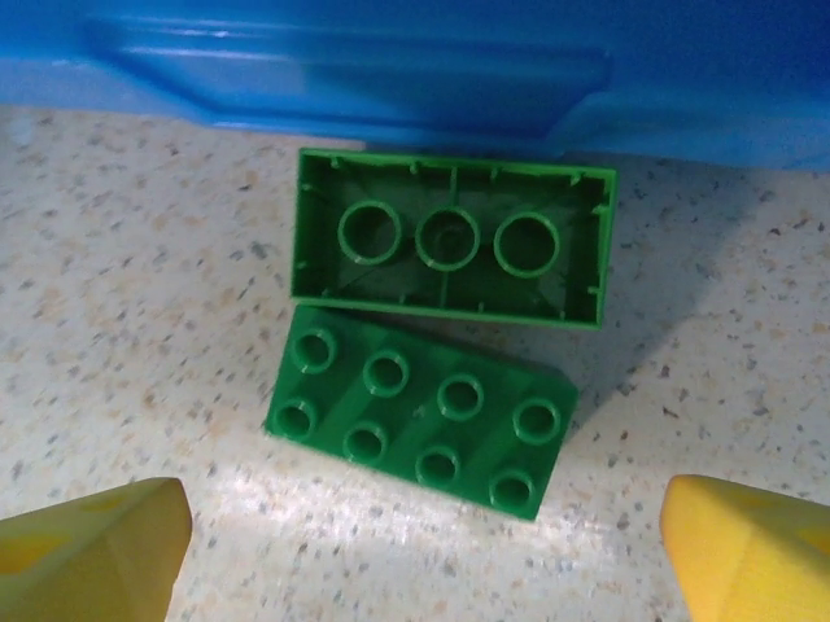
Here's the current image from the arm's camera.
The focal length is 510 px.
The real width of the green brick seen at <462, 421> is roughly 1.2 inches.
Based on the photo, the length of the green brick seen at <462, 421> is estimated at 2.4 inches.
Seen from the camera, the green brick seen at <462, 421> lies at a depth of 4.3 inches.
